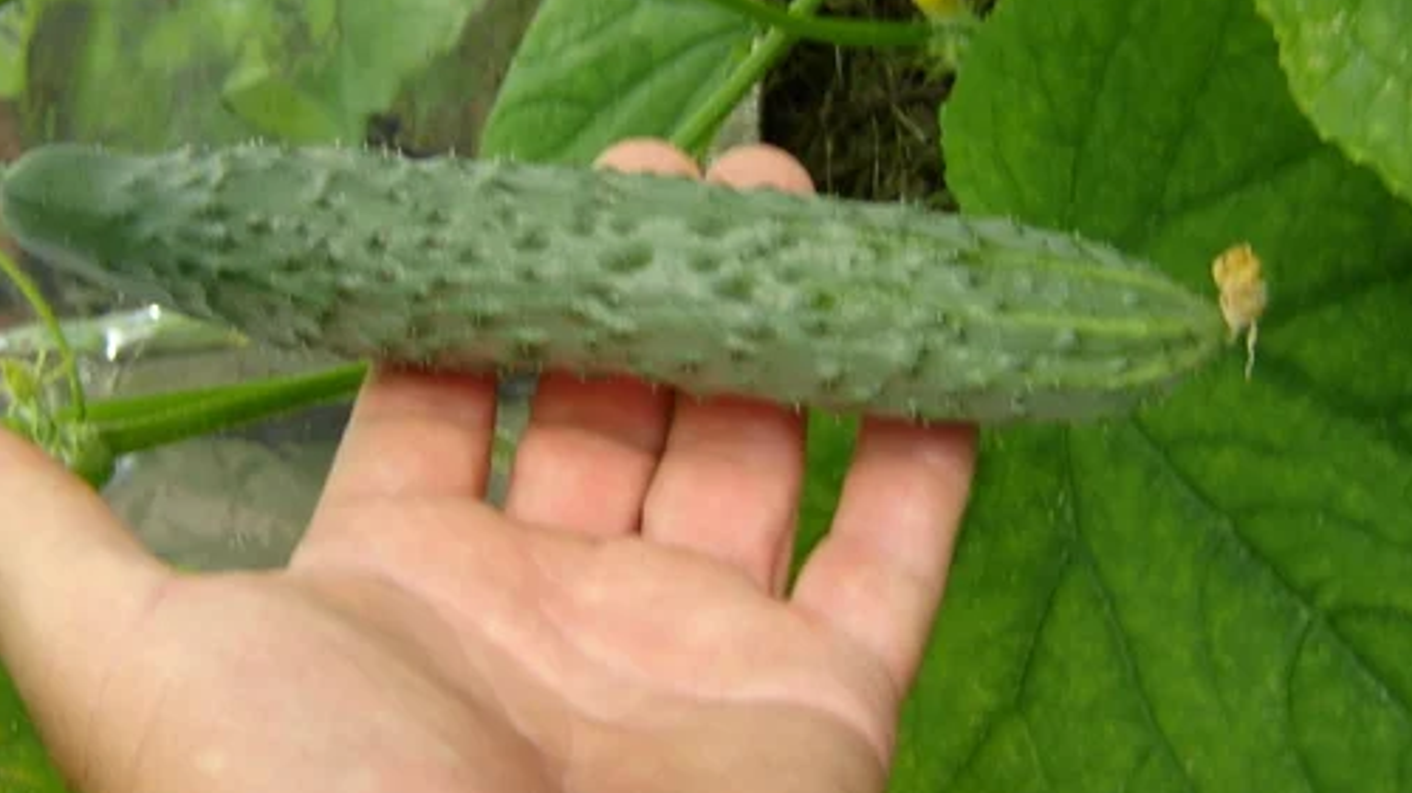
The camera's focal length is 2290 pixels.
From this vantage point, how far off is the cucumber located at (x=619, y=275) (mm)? around 362 mm
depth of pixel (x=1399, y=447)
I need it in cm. around 38.2 cm
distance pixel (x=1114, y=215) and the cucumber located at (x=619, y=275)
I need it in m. around 0.095 m
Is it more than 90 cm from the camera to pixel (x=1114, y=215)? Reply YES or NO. NO
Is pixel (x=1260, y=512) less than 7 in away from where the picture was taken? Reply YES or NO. NO
